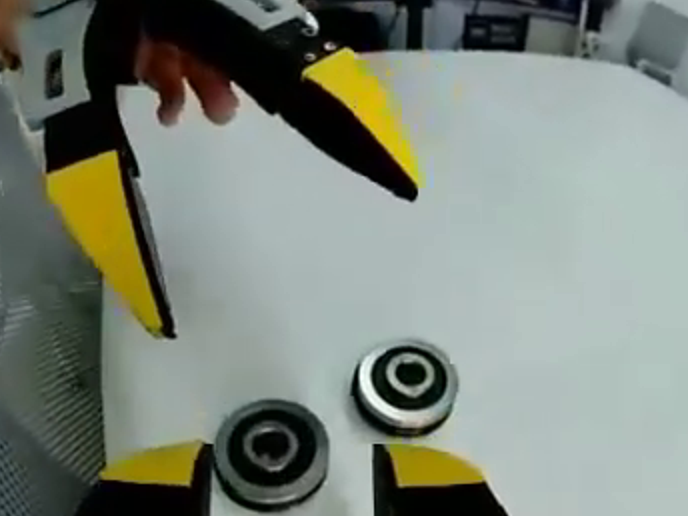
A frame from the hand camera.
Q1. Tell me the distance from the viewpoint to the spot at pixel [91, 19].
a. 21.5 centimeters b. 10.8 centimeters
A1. b

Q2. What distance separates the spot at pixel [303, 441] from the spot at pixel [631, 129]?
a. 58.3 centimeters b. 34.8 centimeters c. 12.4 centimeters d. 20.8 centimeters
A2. a

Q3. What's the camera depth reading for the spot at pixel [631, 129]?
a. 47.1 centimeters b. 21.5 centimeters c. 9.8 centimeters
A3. a

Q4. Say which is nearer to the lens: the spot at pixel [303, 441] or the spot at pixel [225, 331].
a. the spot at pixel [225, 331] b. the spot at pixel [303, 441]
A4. b

